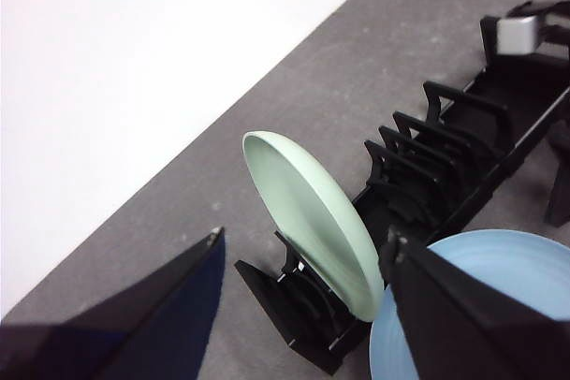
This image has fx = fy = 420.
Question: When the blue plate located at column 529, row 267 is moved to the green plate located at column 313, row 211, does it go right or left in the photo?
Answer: Left

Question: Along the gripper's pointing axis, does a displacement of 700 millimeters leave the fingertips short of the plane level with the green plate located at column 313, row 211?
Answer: No

